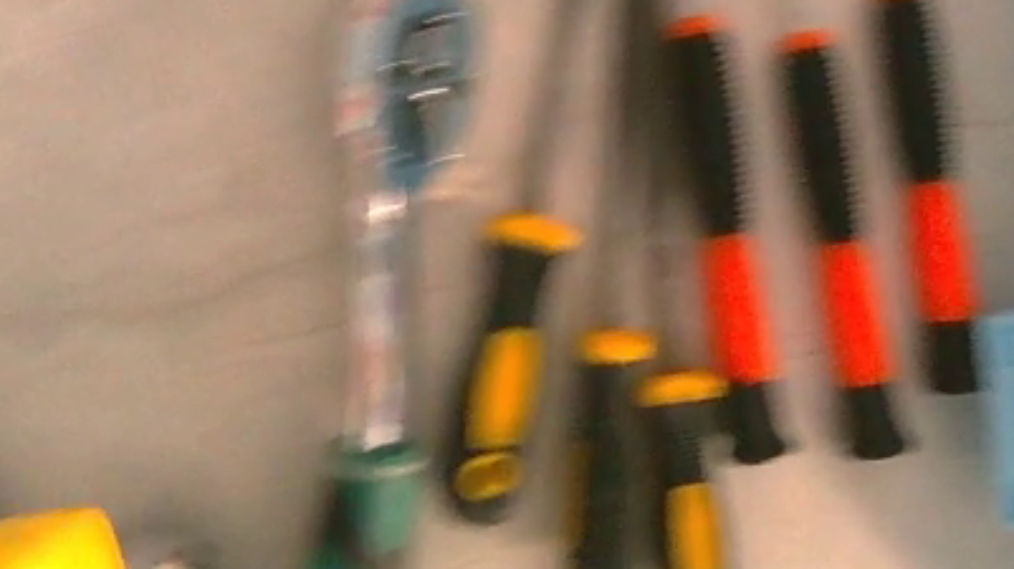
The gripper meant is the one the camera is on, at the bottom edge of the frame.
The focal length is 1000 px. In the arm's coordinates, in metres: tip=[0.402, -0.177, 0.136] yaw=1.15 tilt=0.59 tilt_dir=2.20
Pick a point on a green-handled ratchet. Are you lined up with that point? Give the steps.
Green-handled ratchet: pixel (388, 312)
Going straight down, the gripper lands at: (443, 397)
Error right in the picture ≈ -0.011 m
Error up in the picture ≈ 0.017 m
Picture right, in the arm's axes = (cos(yaw), sin(yaw)) = (cos(1.15), sin(1.15)) = (0.408, 0.913)
Picture up, in the arm's axes = (-sin(yaw), cos(yaw)) = (-0.913, 0.408)
Move = error right * picture right + error up * picture up = -0.011 * (0.408, 0.913) + 0.017 * (-0.913, 0.408) = (-0.020, -0.003) m
New position = tip + move = (0.402, -0.177) + (-0.020, -0.003) = (0.382, -0.180) m
Length of the move = sqrt((-0.020)^2 + (-0.003)^2) = 0.02022 m
Lined up (within 0.02 m)? 0.02022 >= 0.02, so no
